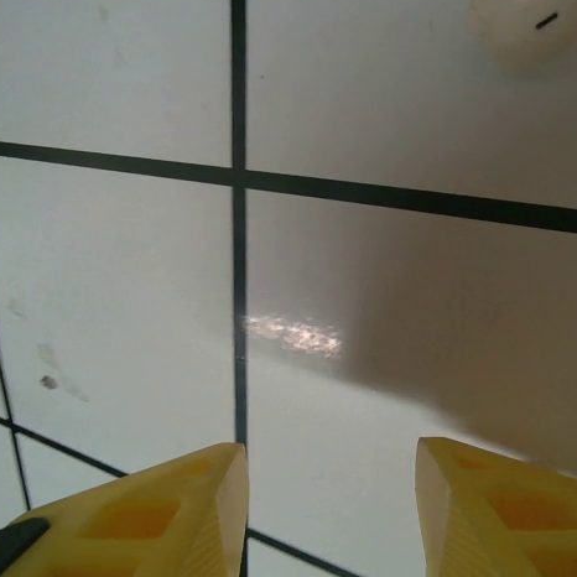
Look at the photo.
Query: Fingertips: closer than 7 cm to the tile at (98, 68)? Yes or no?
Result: no
